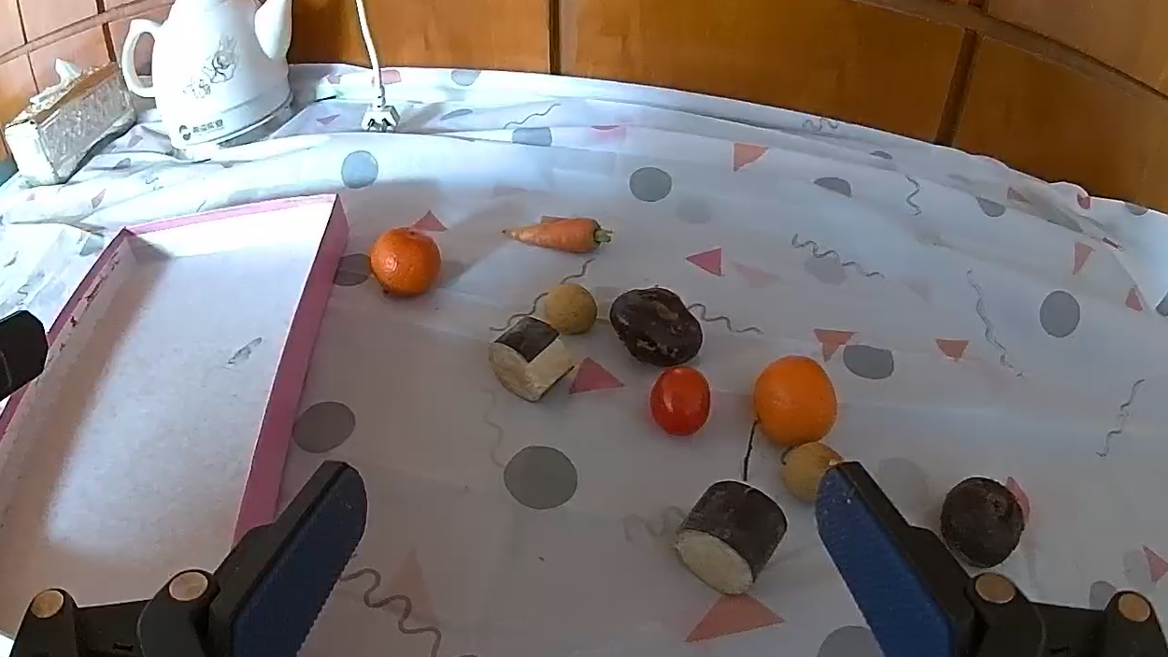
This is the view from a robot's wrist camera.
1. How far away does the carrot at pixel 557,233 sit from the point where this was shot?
13.6 inches.
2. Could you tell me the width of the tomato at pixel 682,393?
1.0 inches.
